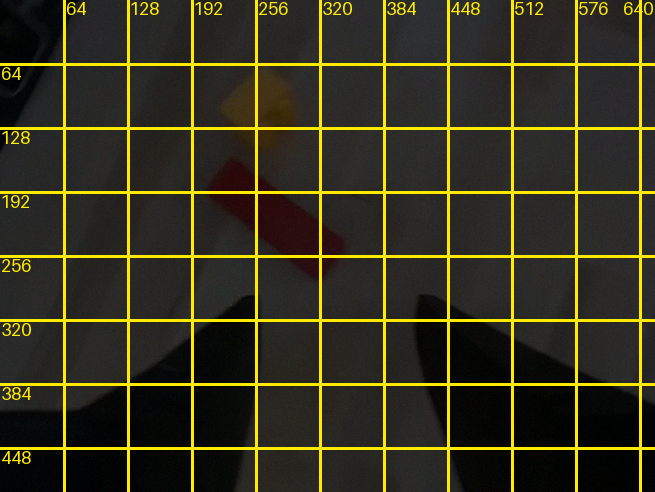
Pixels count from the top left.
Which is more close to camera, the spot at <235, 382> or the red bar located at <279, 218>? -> The spot at <235, 382>
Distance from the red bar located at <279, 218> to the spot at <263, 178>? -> 23 millimeters
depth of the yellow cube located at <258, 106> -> 215 millimeters
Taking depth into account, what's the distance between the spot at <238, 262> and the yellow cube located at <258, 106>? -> 81 millimeters
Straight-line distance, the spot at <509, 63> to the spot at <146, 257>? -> 228 millimeters
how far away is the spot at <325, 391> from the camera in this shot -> 227 millimeters
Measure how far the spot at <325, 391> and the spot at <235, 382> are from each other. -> 159 millimeters
